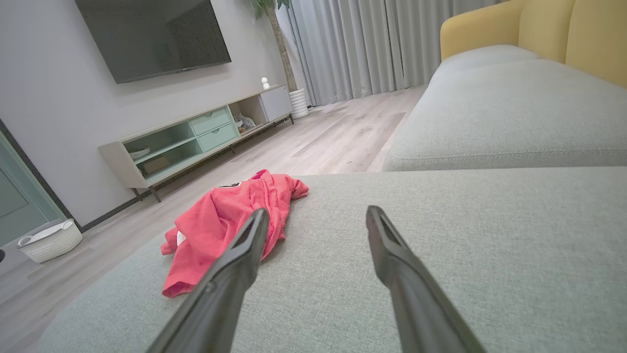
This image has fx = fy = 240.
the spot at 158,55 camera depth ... 7 feet
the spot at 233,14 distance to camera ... 9 feet
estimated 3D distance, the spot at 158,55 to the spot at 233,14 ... 4 feet
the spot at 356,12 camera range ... 10 feet
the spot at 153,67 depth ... 6 feet
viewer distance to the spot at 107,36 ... 6 feet
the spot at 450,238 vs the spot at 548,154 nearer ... the spot at 450,238
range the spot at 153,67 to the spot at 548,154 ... 8 feet
